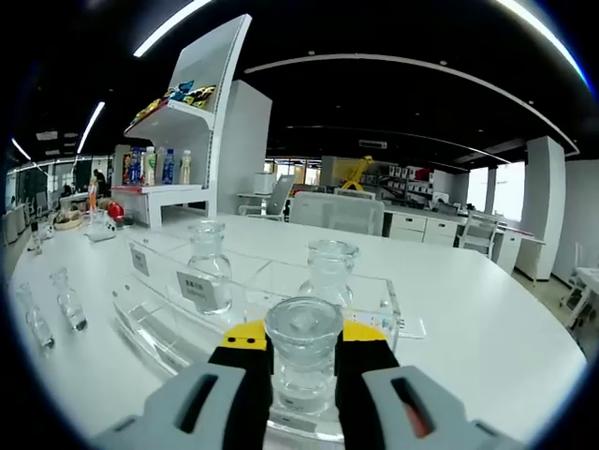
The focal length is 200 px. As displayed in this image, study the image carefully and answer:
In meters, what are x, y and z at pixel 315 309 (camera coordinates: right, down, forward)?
(0.005, 0.045, 0.098)

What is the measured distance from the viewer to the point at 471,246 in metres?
1.680

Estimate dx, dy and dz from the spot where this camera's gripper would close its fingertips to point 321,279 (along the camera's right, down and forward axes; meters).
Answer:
(-0.001, -0.017, 0.008)

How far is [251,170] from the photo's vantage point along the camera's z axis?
9.970ft

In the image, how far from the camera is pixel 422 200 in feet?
14.789

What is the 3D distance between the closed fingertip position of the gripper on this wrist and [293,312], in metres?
0.040

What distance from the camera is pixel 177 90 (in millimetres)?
602

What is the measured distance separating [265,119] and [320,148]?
250.4 centimetres

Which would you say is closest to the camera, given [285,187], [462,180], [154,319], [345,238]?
[154,319]

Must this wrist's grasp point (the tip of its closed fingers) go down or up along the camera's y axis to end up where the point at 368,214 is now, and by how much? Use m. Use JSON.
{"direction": "up", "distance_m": 0.109}

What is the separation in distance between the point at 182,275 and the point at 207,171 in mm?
863

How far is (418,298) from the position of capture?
335 millimetres

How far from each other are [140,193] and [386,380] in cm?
88.6

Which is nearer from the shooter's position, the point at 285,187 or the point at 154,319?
the point at 154,319

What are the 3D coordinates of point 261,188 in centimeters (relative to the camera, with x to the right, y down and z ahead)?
(-60.0, -48.4, 251.4)

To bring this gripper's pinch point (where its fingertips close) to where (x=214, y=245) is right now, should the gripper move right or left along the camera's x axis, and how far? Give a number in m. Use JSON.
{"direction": "left", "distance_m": 0.096}

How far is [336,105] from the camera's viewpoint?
356.4 cm

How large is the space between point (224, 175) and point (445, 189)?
16.076ft

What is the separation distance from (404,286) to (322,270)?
341mm

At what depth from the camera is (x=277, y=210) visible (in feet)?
5.194

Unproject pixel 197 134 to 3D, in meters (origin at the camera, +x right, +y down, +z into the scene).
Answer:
(-0.568, -0.474, 0.831)

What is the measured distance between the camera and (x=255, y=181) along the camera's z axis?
2544 millimetres

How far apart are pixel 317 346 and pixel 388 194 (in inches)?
215.87

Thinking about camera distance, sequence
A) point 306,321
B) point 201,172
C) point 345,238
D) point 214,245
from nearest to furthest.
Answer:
point 306,321 → point 214,245 → point 345,238 → point 201,172

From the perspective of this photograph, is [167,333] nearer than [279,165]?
Yes

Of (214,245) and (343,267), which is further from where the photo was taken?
(214,245)

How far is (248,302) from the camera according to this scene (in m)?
0.152
